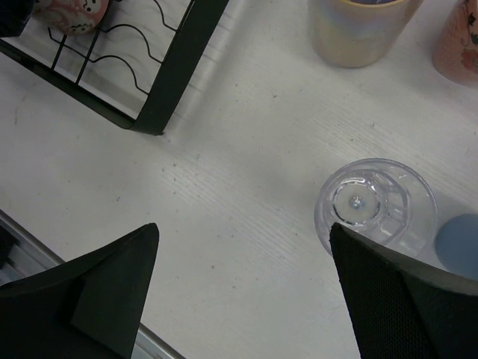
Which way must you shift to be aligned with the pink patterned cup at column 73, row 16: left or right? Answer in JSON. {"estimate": "left"}
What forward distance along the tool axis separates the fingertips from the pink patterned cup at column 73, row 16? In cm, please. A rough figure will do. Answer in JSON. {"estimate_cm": 23}
